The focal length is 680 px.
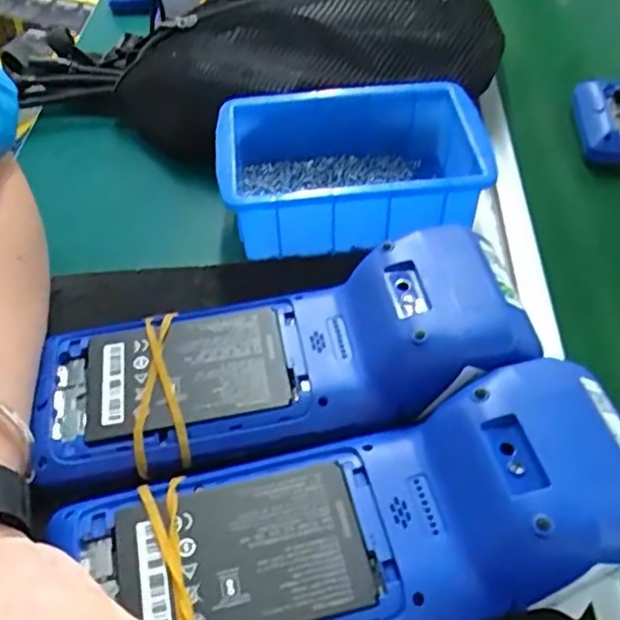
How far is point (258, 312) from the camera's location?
12.92 inches

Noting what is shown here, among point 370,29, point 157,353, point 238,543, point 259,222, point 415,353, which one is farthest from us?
point 370,29

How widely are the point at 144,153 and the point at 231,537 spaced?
29.8cm

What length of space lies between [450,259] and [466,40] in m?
0.24

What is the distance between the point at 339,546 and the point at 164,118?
319 millimetres

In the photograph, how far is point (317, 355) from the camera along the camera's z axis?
30.8 centimetres

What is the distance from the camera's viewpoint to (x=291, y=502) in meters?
0.27

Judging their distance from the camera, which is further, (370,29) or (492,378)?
(370,29)

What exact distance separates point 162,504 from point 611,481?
0.547ft

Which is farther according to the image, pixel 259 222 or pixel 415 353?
pixel 259 222

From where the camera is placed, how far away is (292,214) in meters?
0.36

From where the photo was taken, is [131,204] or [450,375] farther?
[131,204]

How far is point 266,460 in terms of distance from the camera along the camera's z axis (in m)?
0.28

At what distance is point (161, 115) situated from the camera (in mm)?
461

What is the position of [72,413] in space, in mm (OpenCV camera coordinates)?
(-107, 46, 305)

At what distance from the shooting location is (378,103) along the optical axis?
16.34 inches

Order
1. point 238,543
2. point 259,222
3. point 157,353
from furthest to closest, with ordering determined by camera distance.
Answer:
point 259,222 > point 157,353 > point 238,543

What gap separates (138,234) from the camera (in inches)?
17.95

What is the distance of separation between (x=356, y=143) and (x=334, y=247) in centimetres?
8.3

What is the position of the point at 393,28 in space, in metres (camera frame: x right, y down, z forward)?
(0.054, -0.183, 0.443)

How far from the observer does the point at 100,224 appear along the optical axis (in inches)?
18.31

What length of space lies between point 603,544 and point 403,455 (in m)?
0.08

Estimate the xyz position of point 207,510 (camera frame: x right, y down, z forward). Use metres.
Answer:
(-0.040, 0.078, 0.264)
